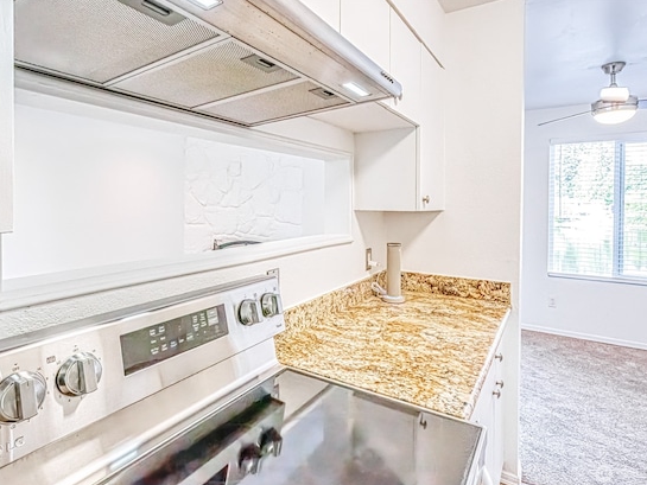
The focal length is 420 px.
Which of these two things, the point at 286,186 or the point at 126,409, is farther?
the point at 286,186

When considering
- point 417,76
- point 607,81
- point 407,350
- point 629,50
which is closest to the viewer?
point 407,350

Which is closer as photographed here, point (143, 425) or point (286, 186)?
point (143, 425)

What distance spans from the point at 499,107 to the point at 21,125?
2.08 metres

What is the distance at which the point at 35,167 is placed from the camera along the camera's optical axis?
5.12 feet

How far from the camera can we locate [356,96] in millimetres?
996

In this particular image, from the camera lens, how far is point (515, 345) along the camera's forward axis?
2.11 meters

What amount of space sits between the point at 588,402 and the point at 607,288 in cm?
181

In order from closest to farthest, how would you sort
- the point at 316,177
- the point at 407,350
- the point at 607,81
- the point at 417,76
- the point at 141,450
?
the point at 141,450 → the point at 407,350 → the point at 417,76 → the point at 316,177 → the point at 607,81

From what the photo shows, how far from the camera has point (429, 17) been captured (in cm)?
191

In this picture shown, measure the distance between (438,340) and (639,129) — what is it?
400cm

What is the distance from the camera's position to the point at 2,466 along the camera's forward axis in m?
0.63

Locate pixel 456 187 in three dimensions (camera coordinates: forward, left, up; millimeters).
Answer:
(2223, -689, 284)

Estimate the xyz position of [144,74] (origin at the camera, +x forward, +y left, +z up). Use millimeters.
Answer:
(794, 346, 325)

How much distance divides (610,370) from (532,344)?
0.72 m

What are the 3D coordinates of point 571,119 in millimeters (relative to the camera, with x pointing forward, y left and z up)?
(4442, -2536, 1265)

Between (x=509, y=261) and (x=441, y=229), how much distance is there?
0.37 metres

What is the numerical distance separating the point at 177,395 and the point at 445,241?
170cm

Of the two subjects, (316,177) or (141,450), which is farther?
(316,177)

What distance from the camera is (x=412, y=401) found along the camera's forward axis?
1.04 m

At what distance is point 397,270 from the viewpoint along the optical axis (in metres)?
2.07

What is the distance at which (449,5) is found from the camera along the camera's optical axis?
6.91 ft

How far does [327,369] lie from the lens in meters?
1.22
